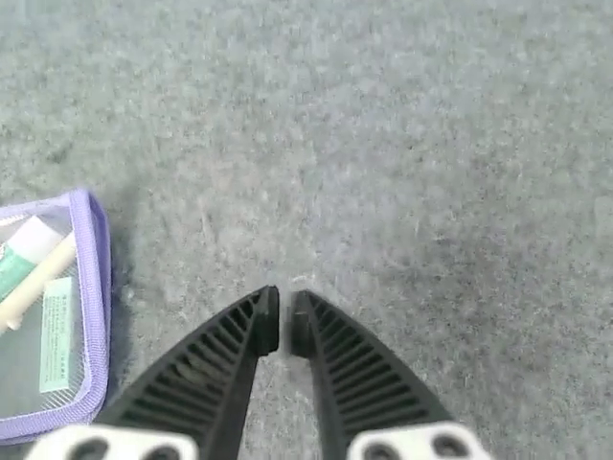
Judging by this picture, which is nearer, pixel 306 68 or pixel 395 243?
pixel 395 243

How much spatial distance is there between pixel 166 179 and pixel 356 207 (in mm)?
123

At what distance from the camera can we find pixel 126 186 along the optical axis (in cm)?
27.7

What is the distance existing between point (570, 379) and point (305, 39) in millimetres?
272

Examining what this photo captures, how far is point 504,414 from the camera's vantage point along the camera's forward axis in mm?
229

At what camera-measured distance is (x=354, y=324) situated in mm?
113

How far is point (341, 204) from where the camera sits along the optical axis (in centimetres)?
27.0

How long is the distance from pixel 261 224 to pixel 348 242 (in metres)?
0.06

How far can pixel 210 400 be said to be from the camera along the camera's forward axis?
87mm

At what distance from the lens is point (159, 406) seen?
8.3 cm

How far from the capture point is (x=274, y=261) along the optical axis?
25.9 cm

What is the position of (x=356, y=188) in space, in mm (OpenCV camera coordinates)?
(26, -27, 274)

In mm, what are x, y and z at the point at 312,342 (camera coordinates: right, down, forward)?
(-1, 29, 110)

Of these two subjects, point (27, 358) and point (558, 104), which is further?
point (558, 104)

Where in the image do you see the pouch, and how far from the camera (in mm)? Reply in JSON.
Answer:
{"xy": [53, 315], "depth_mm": 237}

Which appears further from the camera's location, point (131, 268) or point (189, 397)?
point (131, 268)

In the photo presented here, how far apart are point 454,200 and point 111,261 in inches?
8.34

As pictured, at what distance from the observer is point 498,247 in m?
0.26
